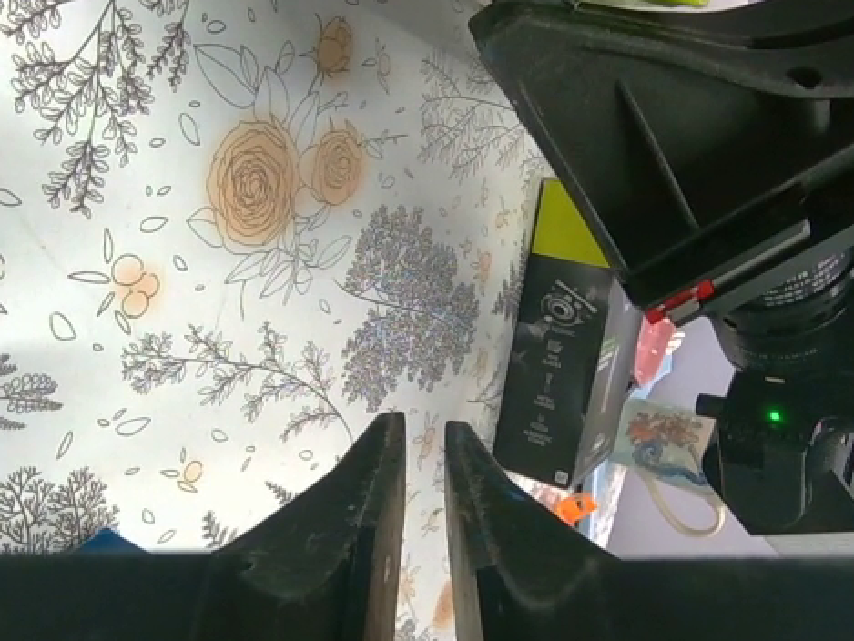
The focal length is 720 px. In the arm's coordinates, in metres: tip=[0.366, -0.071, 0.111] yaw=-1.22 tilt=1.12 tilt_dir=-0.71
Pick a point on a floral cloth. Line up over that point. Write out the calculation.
Floral cloth: pixel (199, 175)
Going straight down, the gripper lands at: (120, 343)
Gap right in the picture ≈ 0.033 m
Gap up in the picture ≈ 0.040 m
Picture right, in the arm's axes = (cos(yaw), sin(yaw)) = (cos(-1.22), sin(-1.22)) = (0.344, -0.939)
Picture up, in the arm's axes = (-sin(yaw), cos(yaw)) = (0.939, 0.344)
Move = gap right × picture right + gap up × picture up = 0.033 × (0.344, -0.939) + 0.040 × (0.939, 0.344) = (0.049, -0.017) m
Target = tip + move = (0.366, -0.071) + (0.049, -0.017) = (0.415, -0.088) m
Length of the move = √(0.049² + (-0.017)²) = 0.052 m
Lined up to begin with (within 0.02 m)? 0.052 ≥ 0.02, so no
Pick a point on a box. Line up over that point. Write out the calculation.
Box: pixel (576, 335)
Going straight down, the gripper lands at: (120, 343)
Gap right in the picture ≈ 0.266 m
Gap up in the picture ≈ -0.088 m
Picture right, in the arm's axes = (cos(yaw), sin(yaw)) = (cos(-1.22), sin(-1.22)) = (0.344, -0.939)
Picture up, in the arm's axes = (-sin(yaw), cos(yaw)) = (0.939, 0.344)
Move = gap right × picture right + gap up × picture up = 0.266 × (0.344, -0.939) + (-0.088) × (0.939, 0.344) = (0.009, -0.280) m
Target = tip + move = (0.366, -0.071) + (0.009, -0.280) = (0.375, -0.351) m
Length of the move = √(0.009² + (-0.280)²) = 0.280 m
Lined up to begin with (within 0.02 m)? 0.280 ≥ 0.02, so no
